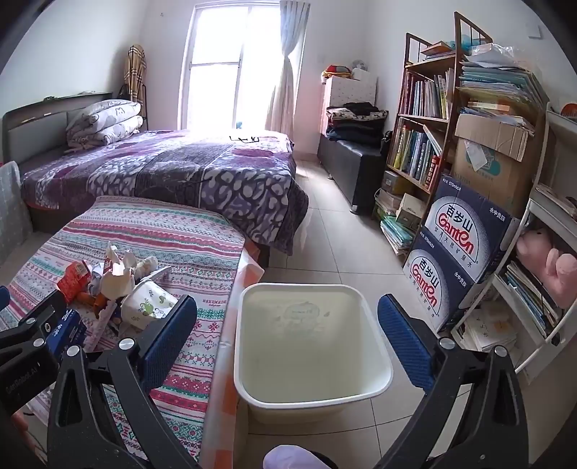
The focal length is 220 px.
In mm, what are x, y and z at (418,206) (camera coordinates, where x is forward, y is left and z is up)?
(917, -615, 140)

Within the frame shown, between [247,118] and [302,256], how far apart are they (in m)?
2.217

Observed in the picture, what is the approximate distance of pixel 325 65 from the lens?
1987 mm

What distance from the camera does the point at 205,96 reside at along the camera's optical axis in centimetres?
224.4

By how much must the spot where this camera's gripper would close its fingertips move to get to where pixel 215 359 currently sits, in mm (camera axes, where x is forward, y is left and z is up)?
(123, 98, -128)

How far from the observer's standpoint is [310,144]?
251.8 cm

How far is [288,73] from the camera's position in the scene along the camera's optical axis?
2.043m

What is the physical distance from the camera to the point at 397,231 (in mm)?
937

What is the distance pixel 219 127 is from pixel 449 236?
107.15 inches

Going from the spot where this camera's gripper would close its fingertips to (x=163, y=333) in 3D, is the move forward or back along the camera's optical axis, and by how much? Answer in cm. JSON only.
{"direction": "back", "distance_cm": 5.8}

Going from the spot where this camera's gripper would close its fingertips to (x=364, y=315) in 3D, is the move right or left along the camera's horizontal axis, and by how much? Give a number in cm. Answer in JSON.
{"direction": "right", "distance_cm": 13.4}

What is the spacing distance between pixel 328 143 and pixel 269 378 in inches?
79.08

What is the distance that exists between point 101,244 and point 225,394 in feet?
1.494

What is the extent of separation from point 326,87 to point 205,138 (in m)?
1.487

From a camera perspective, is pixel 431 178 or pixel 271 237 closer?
pixel 271 237

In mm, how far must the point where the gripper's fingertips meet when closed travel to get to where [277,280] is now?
672

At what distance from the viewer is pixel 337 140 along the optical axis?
5.587 feet

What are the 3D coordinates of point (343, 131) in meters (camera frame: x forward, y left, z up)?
(1.696, -0.467, 0.881)

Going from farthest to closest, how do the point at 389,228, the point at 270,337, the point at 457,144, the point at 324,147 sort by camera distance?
the point at 324,147
the point at 389,228
the point at 457,144
the point at 270,337

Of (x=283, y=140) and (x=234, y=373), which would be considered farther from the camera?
(x=283, y=140)

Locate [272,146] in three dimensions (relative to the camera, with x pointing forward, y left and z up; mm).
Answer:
(1096, 82, 464)

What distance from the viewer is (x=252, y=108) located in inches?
93.07

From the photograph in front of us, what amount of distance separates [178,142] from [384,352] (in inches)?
54.65

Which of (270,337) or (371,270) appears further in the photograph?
(371,270)

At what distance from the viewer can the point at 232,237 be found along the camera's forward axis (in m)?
0.538

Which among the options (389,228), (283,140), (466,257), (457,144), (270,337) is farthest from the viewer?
(283,140)

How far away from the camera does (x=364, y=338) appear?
0.347 metres
